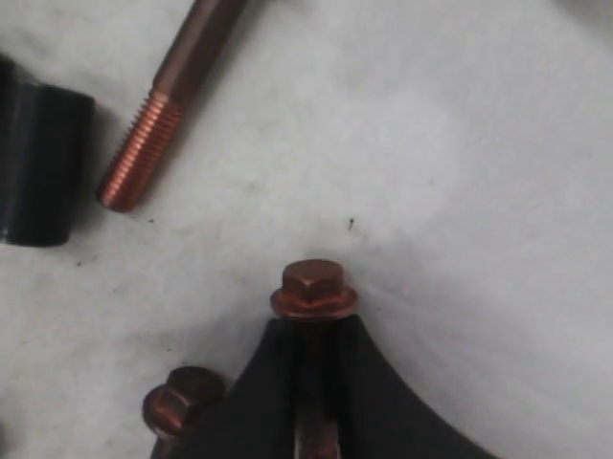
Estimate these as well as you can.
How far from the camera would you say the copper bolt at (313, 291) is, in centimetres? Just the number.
10.2
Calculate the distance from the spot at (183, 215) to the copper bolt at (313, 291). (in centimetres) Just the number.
3.8
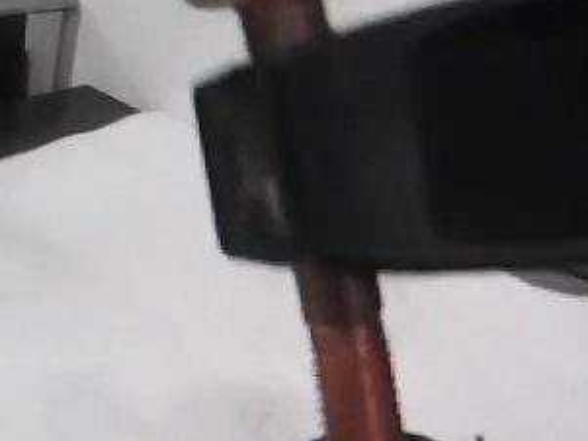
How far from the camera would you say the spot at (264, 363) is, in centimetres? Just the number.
53.3
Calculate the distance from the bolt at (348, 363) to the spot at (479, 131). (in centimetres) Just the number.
3.1
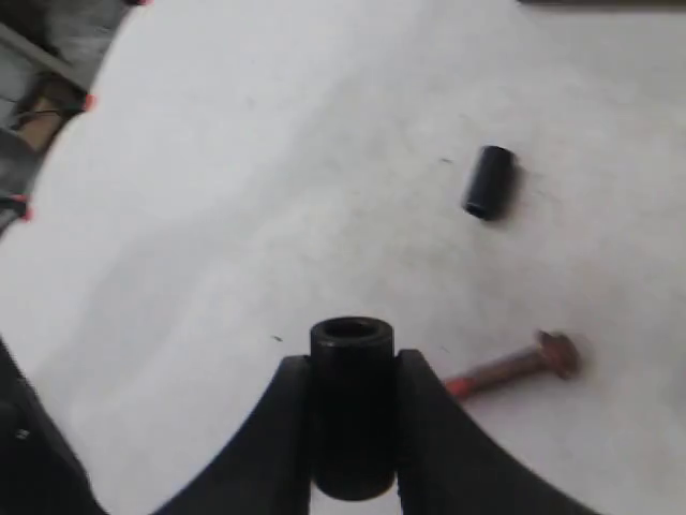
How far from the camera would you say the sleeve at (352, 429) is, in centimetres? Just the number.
10.5
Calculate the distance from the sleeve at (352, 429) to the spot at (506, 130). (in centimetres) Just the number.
24.4
